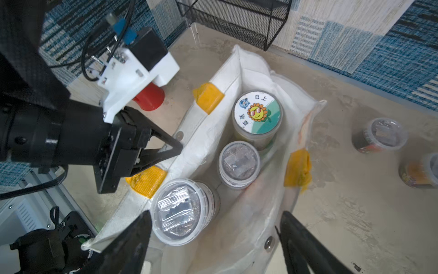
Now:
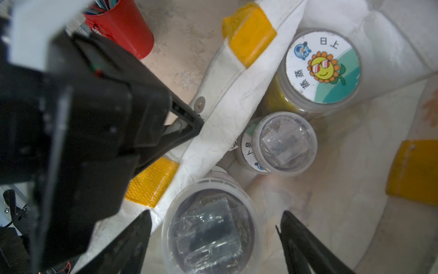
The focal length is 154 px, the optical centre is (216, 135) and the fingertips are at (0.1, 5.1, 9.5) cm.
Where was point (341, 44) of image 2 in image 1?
[268, 98]
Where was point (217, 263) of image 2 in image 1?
[179, 224]
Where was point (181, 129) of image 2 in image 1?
[168, 150]
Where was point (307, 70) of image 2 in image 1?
[247, 114]
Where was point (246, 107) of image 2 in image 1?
[211, 136]
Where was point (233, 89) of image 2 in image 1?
[202, 126]
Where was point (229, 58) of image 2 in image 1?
[197, 109]
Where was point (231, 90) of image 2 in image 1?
[200, 127]
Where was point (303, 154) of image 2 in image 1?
[252, 168]
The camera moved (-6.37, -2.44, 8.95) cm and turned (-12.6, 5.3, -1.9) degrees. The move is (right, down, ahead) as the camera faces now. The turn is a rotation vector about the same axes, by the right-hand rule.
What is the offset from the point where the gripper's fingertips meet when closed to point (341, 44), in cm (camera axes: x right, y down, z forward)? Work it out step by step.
In image 1: (268, 98)
Lens distortion: small
Without the rotation = (268, 98) rotated by (12.6, -5.3, 1.9) degrees = (258, 63)
Parallax in x = 258 − 341 = -83 px
Pixels from centre = 258 − 216 = 42 px
Depth = (focal length × move right − pixels from centre × move ahead) ÷ parallax = (154 × (-6.37) − 42 × 8.95) ÷ (-83) = (-980.98 − 375.9) ÷ (-83) = -1356.88 ÷ (-83) = 16.3 cm
Right of the camera ≈ 13.3 cm
Down from the camera ≈ -9.0 cm
Offset = (right, down, depth) − fingertips = (13.3, -9.0, 16.3) − (0.1, 5.1, 9.5) = (13.2, -14.1, 6.8) cm
Would the fingertips close on that exact spot? no
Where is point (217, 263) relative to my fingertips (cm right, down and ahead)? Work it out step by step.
In image 1: (179, 224)
Lens distortion: small
Without the rotation = (179, 224) rotated by (12.6, -5.3, 1.9) degrees = (166, 184)
Parallax in y = 184 − 263 = -79 px
Pixels from centre = 184 − 135 = 49 px
Depth = (focal length × move down − pixels from centre × move ahead) ÷ parallax = (154 × (-2.44) − 49 × 8.95) ÷ (-79) = (-375.76 − 438.55) ÷ (-79) = -814.31 ÷ (-79) = 10.3 cm
Right of the camera ≈ 0.1 cm
Down from the camera ≈ 8.0 cm
Offset = (right, down, depth) − fingertips = (0.1, 8.0, 10.3) − (0.1, 5.1, 9.5) = (0.0, 2.9, 0.8) cm
Would the fingertips close on that exact spot? no
